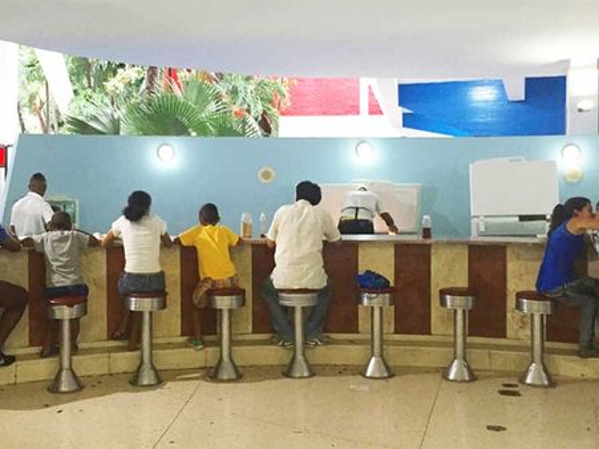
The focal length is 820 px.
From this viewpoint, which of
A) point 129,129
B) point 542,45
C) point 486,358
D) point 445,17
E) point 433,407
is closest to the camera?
point 433,407

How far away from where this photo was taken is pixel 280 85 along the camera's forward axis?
22.3 meters

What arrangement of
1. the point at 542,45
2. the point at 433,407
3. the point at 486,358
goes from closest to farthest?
the point at 433,407 < the point at 486,358 < the point at 542,45

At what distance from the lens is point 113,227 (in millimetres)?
6595

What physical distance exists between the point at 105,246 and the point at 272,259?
1.45 metres

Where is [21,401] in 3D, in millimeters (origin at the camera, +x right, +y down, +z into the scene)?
(-1984, 1267, 5901)

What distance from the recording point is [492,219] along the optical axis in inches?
375

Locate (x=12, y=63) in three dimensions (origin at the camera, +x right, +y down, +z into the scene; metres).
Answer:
(-5.92, -3.33, 17.04)

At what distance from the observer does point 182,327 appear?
283 inches

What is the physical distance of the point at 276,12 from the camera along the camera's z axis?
7.70m

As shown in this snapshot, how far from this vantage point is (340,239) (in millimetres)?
6917

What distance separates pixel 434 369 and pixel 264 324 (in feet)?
5.13

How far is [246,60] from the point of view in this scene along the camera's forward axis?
10.3 metres

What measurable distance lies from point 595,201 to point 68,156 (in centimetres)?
657

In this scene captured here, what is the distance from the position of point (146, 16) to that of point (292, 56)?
2.60 meters

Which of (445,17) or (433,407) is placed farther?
(445,17)

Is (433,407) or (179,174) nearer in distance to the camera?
(433,407)

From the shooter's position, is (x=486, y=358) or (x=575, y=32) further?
(x=575, y=32)

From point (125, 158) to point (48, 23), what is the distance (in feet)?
8.10

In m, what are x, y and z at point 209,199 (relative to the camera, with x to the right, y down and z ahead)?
(-1.15, -0.31, 10.50)

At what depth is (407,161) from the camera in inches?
421

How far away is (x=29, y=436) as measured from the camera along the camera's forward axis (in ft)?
16.7

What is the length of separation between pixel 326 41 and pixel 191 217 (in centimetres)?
291
